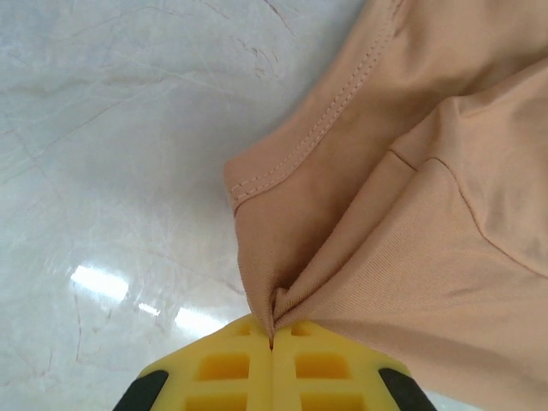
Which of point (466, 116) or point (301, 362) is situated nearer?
point (301, 362)

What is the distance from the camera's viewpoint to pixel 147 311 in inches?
5.04

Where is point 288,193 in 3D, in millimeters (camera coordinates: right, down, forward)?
(7, -5, 120)

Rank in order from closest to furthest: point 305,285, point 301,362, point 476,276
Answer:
point 301,362
point 305,285
point 476,276

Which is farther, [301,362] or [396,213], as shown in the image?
[396,213]

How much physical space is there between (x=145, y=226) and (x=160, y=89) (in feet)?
0.157

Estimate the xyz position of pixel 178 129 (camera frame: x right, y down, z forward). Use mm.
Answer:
(-31, -26, 115)

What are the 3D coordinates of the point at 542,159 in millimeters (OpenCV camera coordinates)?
(95, -16, 115)

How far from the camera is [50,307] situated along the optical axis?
12.1 centimetres

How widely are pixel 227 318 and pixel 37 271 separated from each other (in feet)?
0.233

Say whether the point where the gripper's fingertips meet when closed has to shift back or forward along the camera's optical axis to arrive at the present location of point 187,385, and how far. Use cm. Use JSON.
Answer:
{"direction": "back", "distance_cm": 3.4}

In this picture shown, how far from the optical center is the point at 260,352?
0.070 meters

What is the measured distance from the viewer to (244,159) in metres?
0.118

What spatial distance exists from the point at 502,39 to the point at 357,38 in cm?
4.7

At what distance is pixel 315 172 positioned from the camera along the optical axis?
118 millimetres

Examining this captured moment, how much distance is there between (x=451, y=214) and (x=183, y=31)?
0.110m

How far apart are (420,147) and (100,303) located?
12.7 cm

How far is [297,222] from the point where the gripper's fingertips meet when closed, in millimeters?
41

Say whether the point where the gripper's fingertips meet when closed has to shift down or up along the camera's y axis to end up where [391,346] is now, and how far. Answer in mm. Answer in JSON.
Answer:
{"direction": "down", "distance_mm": 19}

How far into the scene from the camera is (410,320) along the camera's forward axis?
129 millimetres

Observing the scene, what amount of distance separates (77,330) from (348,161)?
11.7 cm

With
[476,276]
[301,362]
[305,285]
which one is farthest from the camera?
[476,276]

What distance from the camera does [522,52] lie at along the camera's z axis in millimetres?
107

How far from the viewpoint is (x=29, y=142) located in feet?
0.354

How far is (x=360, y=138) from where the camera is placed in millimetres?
113

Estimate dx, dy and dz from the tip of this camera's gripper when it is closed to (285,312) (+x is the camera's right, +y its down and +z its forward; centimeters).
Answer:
(0.4, -0.6, 0.1)
